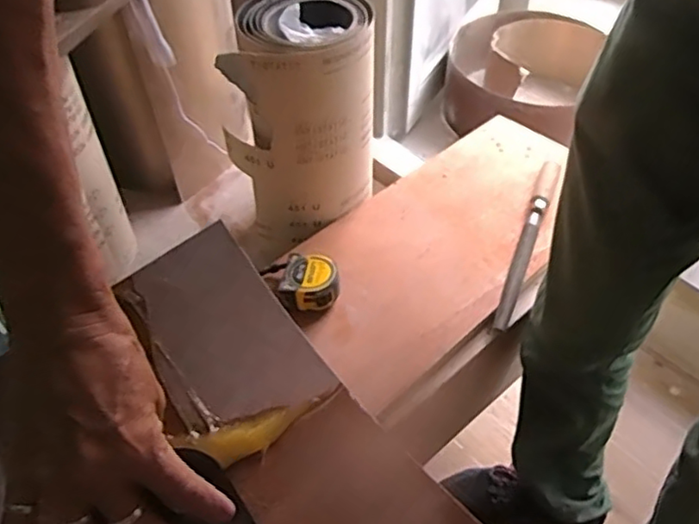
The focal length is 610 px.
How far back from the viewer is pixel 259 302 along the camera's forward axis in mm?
470

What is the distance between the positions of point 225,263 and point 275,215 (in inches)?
13.76

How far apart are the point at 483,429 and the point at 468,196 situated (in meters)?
0.45

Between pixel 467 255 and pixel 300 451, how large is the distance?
423 millimetres

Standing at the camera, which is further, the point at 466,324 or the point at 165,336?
the point at 466,324

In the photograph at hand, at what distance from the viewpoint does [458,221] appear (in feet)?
2.74

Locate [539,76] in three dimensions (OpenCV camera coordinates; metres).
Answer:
(0.541, -0.527, 1.741)

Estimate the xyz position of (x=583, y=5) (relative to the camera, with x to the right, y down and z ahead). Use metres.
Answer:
(0.902, -0.986, 2.359)

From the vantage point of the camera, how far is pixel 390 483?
0.42m

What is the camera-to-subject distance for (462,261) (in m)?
0.78

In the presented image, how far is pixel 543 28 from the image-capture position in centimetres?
182.6

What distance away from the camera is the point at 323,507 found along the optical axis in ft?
1.33

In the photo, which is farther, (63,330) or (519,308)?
(519,308)

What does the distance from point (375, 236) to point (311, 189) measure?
106mm

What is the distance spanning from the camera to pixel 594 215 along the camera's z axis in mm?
555

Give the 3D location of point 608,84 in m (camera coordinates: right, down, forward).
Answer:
(0.208, -0.142, 0.493)

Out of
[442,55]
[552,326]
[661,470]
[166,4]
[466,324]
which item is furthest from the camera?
[442,55]

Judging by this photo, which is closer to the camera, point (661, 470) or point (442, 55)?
point (661, 470)

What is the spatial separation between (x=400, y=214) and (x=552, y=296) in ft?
0.91

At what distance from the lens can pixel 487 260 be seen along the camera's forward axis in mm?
771

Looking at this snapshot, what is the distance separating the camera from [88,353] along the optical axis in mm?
309

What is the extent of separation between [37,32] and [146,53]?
21.27 inches

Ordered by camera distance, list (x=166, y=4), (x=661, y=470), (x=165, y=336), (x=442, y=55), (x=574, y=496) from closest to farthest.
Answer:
(x=165, y=336), (x=166, y=4), (x=574, y=496), (x=661, y=470), (x=442, y=55)
